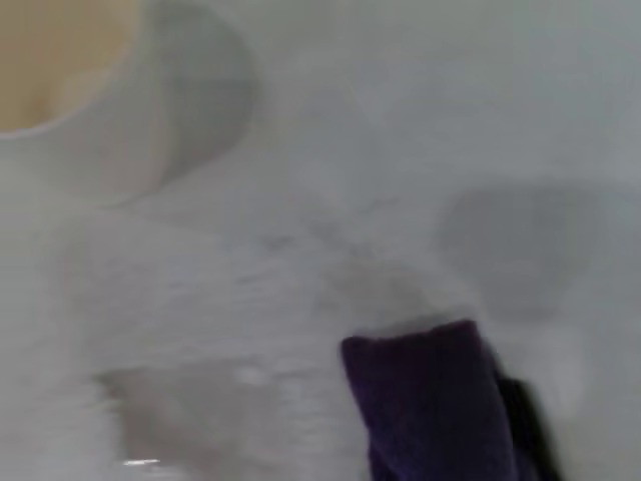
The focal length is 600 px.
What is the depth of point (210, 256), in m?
0.229
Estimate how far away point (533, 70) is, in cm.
23.6
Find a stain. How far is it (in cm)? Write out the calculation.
Pixel: (517, 239)
Opposite edges: (440, 252), (591, 252)
Size in the image = 591 - 440 = 151 px
True size ≈ 5.8 cm
Distance = focal length · true size / size in the image = 600 · 5.8 / 151 = 23.0 cm
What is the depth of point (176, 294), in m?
0.225
